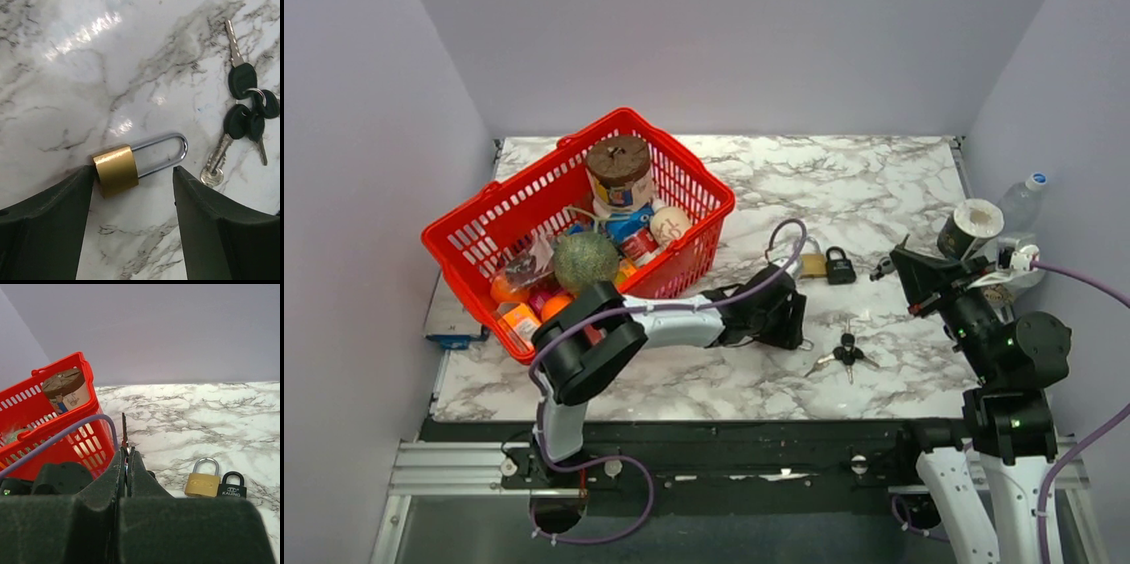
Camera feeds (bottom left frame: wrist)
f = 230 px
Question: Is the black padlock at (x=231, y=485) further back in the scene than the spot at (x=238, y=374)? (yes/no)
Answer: no

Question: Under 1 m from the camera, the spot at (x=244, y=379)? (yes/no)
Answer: yes

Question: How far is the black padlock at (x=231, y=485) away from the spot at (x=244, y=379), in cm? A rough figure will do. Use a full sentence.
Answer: In the real scene, the black padlock at (x=231, y=485) and the spot at (x=244, y=379) are separated by 39 cm, point to point.

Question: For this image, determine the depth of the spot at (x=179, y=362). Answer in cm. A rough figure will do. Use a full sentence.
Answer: From where the picture was taken, the spot at (x=179, y=362) is about 76 cm away.

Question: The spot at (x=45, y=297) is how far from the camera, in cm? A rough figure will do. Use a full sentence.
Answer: The depth of the spot at (x=45, y=297) is 78 cm.

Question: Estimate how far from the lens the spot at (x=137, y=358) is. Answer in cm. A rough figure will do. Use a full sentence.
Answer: The range from the camera to the spot at (x=137, y=358) is 82 cm.

